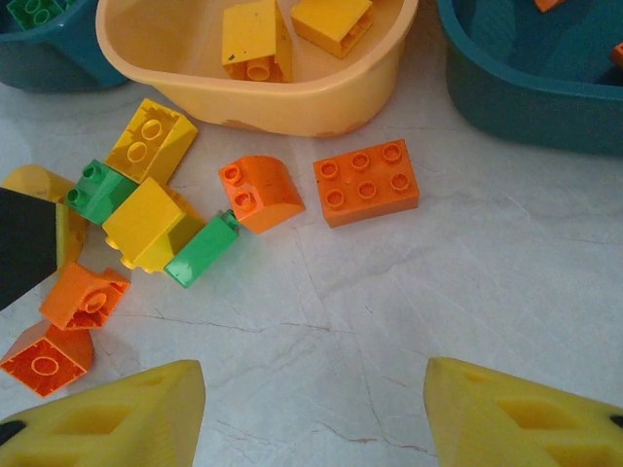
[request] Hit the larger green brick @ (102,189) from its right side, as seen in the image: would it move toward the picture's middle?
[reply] no
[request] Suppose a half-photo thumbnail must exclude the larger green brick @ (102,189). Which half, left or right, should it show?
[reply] right
